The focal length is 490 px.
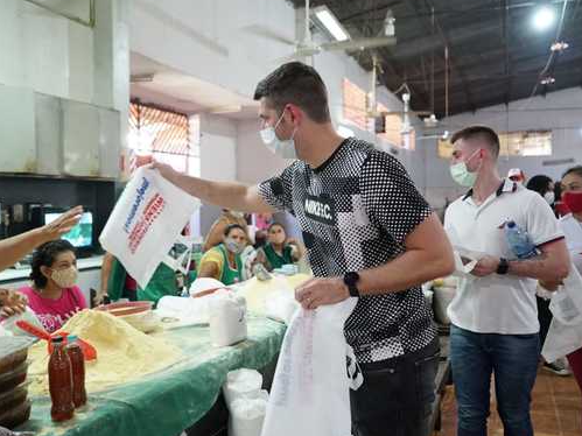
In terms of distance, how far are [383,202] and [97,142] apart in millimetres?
4676

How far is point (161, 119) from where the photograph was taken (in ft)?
25.7

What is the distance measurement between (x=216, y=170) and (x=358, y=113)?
383 centimetres

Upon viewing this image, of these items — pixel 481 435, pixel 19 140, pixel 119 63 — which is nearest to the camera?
pixel 481 435

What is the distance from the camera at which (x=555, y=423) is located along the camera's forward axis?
345 cm

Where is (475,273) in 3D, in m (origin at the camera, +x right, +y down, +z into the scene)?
(0.80, 0.24, 2.14)

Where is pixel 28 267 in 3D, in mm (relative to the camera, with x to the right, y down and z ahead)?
(-2345, 443, 4385)

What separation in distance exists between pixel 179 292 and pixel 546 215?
115 inches

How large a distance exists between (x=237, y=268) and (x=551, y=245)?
7.94 feet

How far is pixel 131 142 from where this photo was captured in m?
7.21

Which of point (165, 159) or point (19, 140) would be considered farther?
point (165, 159)

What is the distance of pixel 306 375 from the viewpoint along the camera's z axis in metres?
1.37

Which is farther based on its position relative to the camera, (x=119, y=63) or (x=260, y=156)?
(x=260, y=156)

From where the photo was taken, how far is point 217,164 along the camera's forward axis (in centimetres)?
880

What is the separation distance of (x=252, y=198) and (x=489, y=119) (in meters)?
18.2

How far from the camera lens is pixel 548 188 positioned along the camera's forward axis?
4.96 meters

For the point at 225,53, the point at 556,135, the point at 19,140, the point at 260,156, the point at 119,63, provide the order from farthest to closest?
the point at 556,135, the point at 260,156, the point at 225,53, the point at 119,63, the point at 19,140

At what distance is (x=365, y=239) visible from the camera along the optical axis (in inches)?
51.9

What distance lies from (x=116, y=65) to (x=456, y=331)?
179 inches

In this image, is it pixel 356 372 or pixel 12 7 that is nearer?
pixel 356 372

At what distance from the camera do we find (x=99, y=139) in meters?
5.26

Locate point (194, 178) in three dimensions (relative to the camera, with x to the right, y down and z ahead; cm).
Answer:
(-40, -16, 201)

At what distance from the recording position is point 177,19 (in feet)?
18.9
